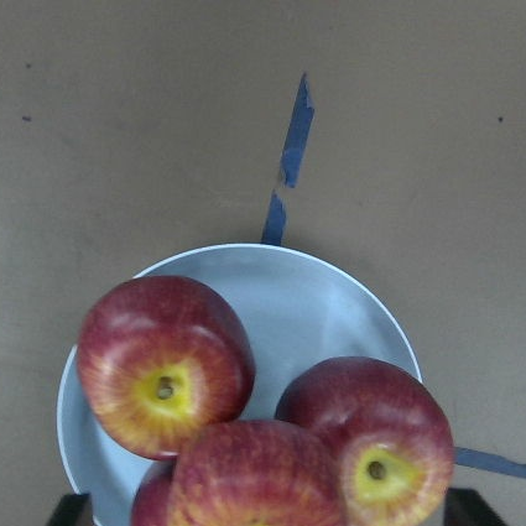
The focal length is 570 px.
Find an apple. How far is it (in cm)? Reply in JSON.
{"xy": [381, 423], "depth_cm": 23.4}
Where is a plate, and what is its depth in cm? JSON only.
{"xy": [303, 312], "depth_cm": 29.0}
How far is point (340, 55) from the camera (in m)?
0.272
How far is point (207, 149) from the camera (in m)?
0.279
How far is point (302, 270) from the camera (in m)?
0.275
